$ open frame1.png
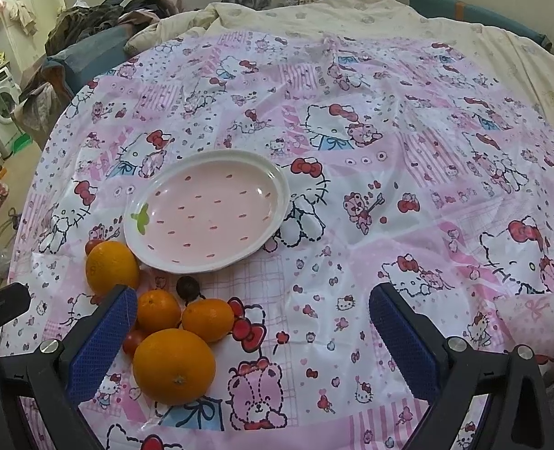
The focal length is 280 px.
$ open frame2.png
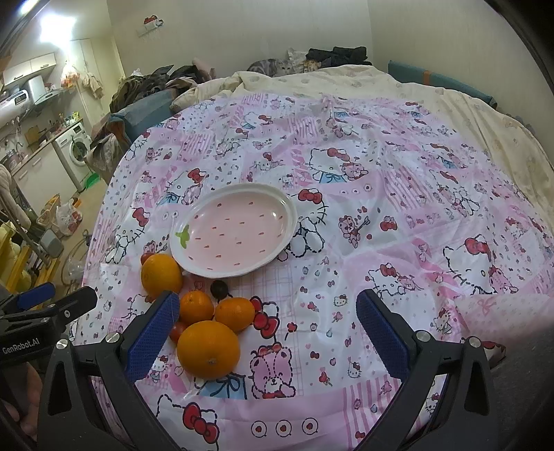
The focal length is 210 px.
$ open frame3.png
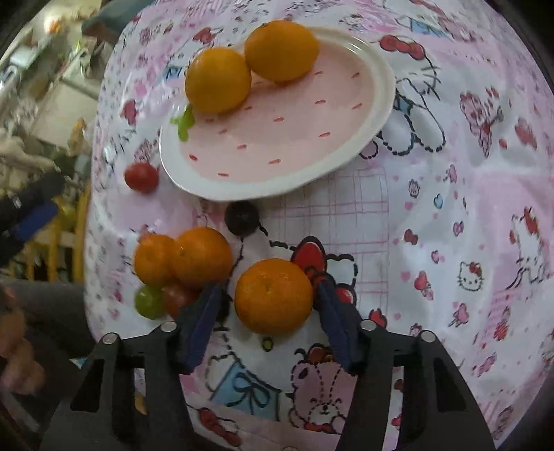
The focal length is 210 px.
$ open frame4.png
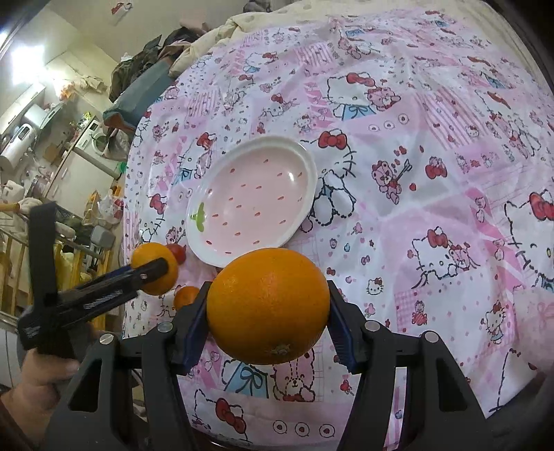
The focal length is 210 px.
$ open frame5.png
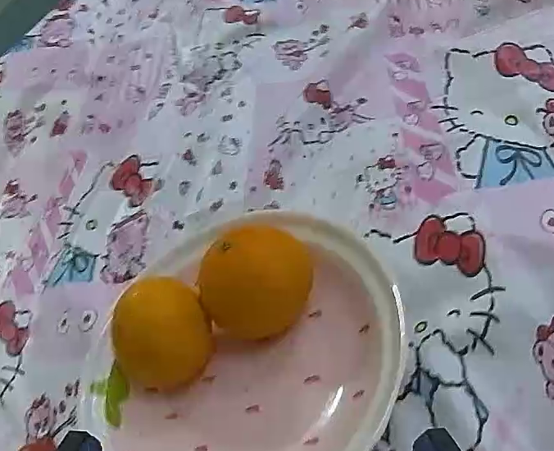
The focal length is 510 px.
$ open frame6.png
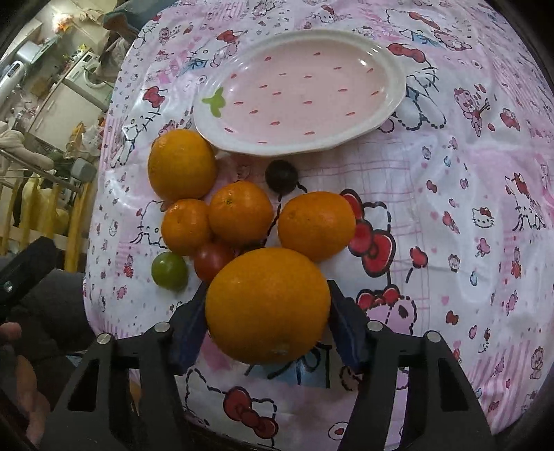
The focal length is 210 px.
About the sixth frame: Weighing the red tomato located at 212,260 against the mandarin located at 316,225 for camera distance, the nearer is the mandarin.
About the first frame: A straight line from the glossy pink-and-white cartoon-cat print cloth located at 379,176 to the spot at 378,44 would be 0.628 m long.
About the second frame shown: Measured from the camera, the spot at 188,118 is 0.627 m away.
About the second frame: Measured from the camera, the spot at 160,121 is 0.663 m away.
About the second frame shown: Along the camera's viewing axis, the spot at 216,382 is 0.172 m out.
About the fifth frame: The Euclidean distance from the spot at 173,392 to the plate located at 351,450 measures 0.128 m.
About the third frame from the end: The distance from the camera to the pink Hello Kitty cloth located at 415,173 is 0.193 m.
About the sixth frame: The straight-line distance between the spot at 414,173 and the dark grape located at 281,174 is 0.095 m.
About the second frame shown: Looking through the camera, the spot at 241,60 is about 1.162 m away.
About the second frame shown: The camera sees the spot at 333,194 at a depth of 0.341 m.
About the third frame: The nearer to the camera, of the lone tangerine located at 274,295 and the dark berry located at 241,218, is the lone tangerine.
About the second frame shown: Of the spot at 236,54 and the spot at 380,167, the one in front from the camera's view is the spot at 380,167.
